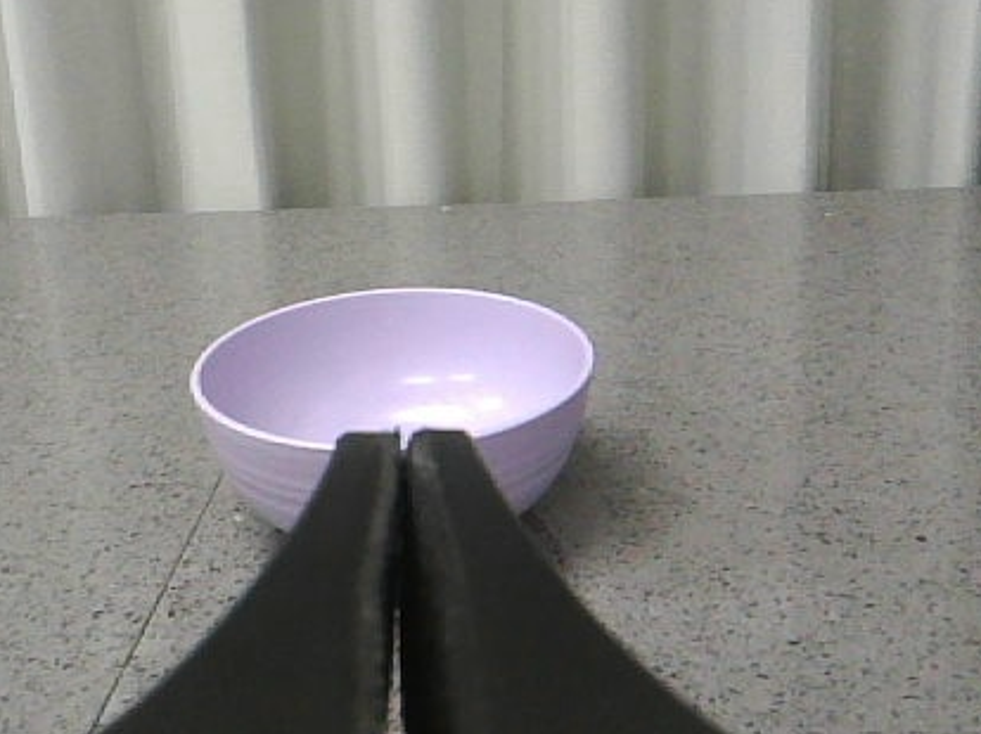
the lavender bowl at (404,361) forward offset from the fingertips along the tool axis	29 centimetres
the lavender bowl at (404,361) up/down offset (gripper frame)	14 centimetres down
